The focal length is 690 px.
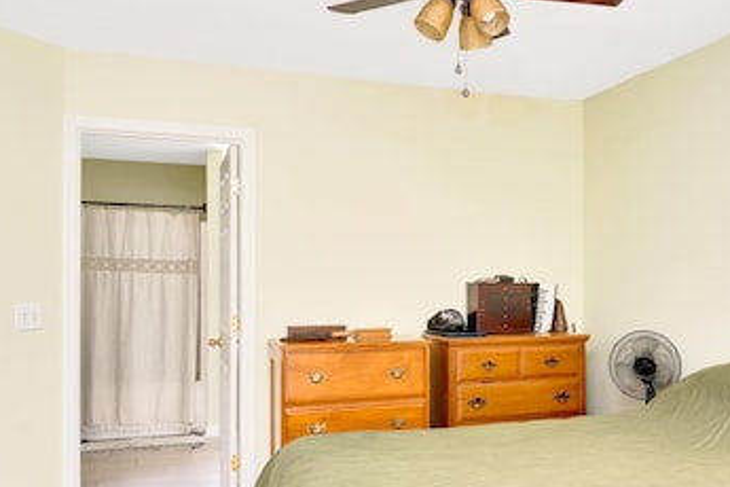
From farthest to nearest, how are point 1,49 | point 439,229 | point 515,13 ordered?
point 439,229 > point 1,49 > point 515,13

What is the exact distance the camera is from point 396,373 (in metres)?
3.37

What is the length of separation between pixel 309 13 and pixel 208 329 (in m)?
3.64

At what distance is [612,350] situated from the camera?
3340mm

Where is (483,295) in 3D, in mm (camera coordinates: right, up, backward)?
(640, -279, -3619)

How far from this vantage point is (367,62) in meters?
3.53

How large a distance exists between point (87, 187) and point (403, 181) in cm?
318

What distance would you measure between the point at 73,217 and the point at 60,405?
889 mm

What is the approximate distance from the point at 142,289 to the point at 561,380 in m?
3.78

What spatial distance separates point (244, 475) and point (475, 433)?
5.21 ft

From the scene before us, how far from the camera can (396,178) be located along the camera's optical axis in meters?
3.88

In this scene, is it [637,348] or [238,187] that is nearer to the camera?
[637,348]

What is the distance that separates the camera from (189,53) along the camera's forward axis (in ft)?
11.6

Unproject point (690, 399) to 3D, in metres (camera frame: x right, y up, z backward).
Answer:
(1.28, -0.61, -2.52)

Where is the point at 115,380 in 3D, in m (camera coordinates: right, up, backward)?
(-1.99, -1.12, -5.92)

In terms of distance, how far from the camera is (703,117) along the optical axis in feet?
9.94

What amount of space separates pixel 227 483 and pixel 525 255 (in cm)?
210

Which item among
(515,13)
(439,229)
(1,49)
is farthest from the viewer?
(439,229)

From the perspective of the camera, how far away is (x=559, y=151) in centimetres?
407

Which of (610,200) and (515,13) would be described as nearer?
(515,13)

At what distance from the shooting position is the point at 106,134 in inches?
141

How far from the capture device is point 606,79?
3626 millimetres

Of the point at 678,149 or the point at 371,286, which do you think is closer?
the point at 678,149
